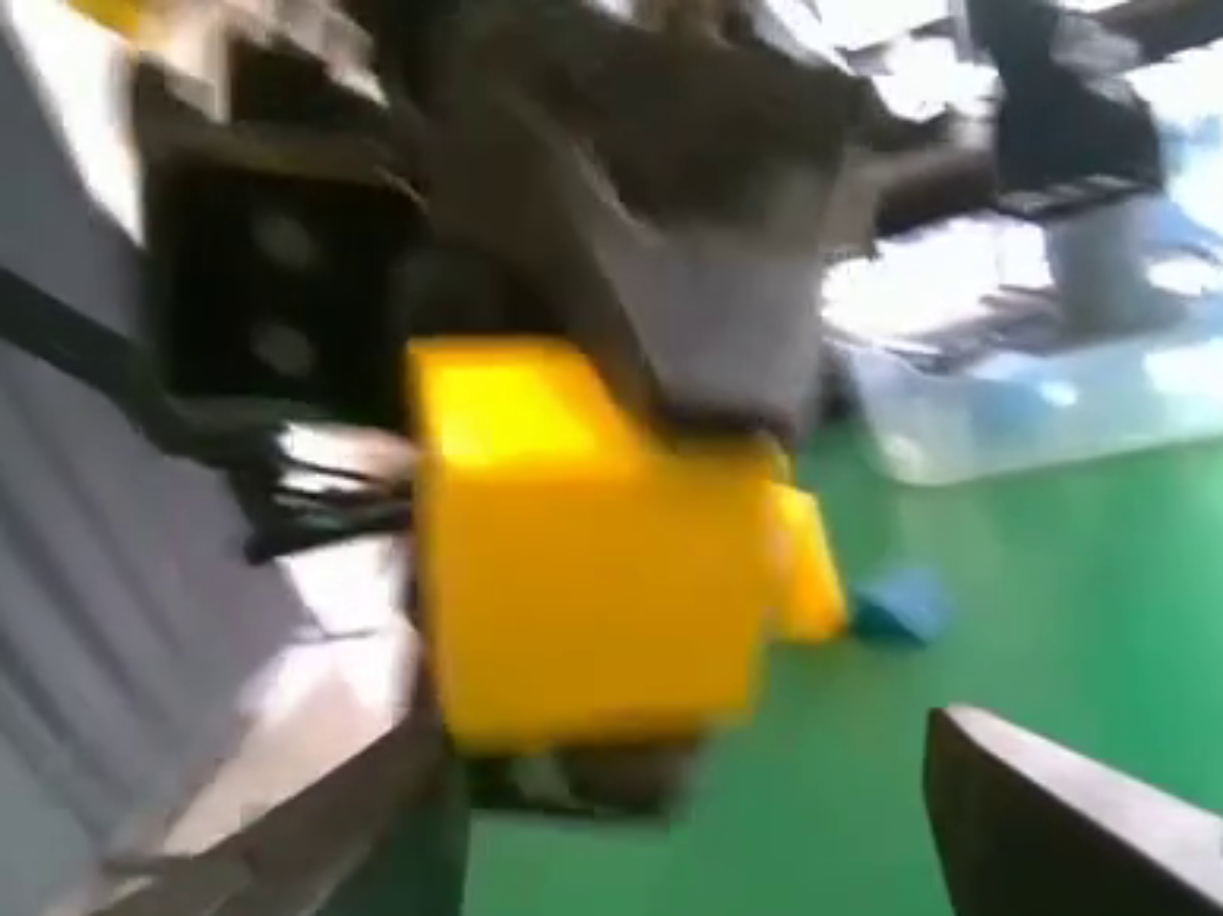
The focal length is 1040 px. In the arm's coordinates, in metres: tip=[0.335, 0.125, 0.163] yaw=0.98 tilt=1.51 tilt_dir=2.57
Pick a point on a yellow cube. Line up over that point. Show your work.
Yellow cube: pixel (598, 566)
Going straight down, the gripper lands at: (717, 749)
Gap right in the image ≈ -0.003 m
Gap up in the image ≈ -0.009 m (measured in the arm's xy plane; from this camera angle, the point appears above the landing spot)
Image right, in the arm's axes = (cos(yaw), sin(yaw)) = (cos(0.98), sin(0.98)) = (0.557, 0.830)
Image up, in the arm's axes = (-sin(yaw), cos(yaw)) = (-0.830, 0.557)
Move = gap right · image right + gap up · image up = -0.003 · (0.557, 0.830) + (-0.009) · (-0.830, 0.557) = (0.006, -0.008) m
Goal = tip + move = (0.335, 0.125) + (0.006, -0.008) = (0.341, 0.117) m
Distance to move = √(0.006² + (-0.008)²) = 0.010 m
Already lined up (within 0.02 m)? 0.010 < 0.02, so yes
